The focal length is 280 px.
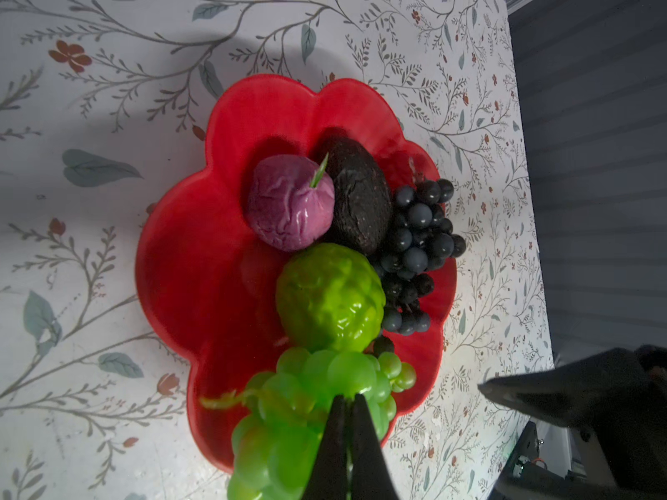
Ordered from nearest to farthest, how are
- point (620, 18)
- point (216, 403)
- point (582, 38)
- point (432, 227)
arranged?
point (216, 403) < point (432, 227) < point (620, 18) < point (582, 38)

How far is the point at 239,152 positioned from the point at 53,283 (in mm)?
110

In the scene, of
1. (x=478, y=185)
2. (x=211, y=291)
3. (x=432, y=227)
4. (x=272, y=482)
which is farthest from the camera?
(x=478, y=185)

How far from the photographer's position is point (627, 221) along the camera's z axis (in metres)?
0.49

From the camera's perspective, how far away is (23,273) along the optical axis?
139 millimetres

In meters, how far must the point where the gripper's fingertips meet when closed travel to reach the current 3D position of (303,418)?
0.02

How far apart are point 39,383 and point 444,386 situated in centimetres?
35.9

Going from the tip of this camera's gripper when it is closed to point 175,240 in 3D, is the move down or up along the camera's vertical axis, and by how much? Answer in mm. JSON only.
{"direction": "up", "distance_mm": 55}

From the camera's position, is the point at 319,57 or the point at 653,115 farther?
the point at 653,115

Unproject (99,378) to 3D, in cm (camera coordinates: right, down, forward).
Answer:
(-12.3, 6.3, 15.4)

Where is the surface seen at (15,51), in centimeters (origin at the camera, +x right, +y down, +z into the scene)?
(-14.9, -8.7, 14.0)

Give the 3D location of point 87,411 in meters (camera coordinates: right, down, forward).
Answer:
(-0.126, 0.077, 0.151)

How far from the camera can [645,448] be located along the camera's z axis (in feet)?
0.45

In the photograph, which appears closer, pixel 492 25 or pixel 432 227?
pixel 432 227

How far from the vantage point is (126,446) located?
0.16 m

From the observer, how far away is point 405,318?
0.748 feet

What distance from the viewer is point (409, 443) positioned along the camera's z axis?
301 millimetres

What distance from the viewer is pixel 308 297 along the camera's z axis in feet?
0.56

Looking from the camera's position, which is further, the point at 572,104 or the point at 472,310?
the point at 572,104

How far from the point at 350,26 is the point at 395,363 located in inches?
11.21

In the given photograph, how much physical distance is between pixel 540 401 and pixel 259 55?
0.931 feet

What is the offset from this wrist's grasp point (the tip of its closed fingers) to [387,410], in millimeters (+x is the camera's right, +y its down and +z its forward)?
(19, 13, 25)

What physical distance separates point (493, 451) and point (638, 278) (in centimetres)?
41.1

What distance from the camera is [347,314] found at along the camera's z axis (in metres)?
0.17

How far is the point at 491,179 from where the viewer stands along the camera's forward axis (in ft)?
1.44

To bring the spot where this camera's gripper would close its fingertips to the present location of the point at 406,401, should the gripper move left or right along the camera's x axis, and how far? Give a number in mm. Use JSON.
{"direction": "right", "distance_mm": 57}

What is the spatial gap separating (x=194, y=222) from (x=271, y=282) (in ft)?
0.25
